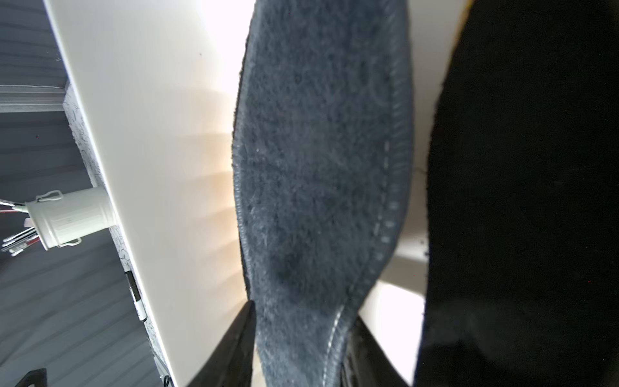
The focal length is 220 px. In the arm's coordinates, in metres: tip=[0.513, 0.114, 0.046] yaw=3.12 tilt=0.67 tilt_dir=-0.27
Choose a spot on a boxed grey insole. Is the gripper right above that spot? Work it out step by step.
Boxed grey insole: pixel (318, 167)
Where the gripper would land: (301, 313)
Gap right in the image ≈ 0.005 m
Gap up in the image ≈ 0.061 m
Image right, in the arm's axes = (cos(yaw), sin(yaw)) = (cos(3.12), sin(3.12)) = (-1.000, 0.022)
Image up, in the arm's axes = (-sin(yaw), cos(yaw)) = (-0.022, -1.000)
Move = gap right × image right + gap up × image up = 0.005 × (-1.000, 0.022) + 0.061 × (-0.022, -1.000) = (-0.006, -0.061) m
Goal = tip + move = (0.513, 0.114) + (-0.006, -0.061) = (0.507, 0.053) m
Length of the move = √((-0.006)² + (-0.061)²) = 0.061 m
Lined up (within 0.02 m)? 0.061 ≥ 0.02, so no
